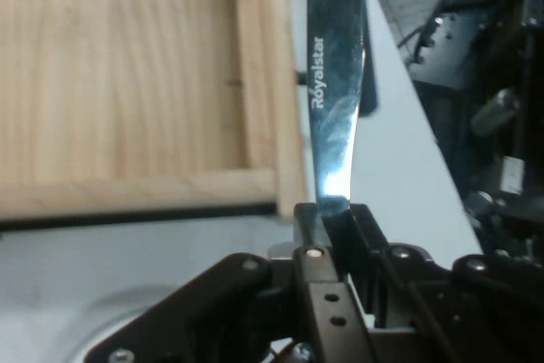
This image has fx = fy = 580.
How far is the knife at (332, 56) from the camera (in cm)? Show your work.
Physical size ≈ 1.7 cm
Edge pixels: (307, 56), (364, 56)
Size in the image = 364 - 307 = 57 px
Depth = focal length × physical size / size in the image = 580 × 1.7 / 57 = 17.3 cm
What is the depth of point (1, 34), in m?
0.472
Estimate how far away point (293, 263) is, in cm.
13.9
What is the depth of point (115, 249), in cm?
42.6
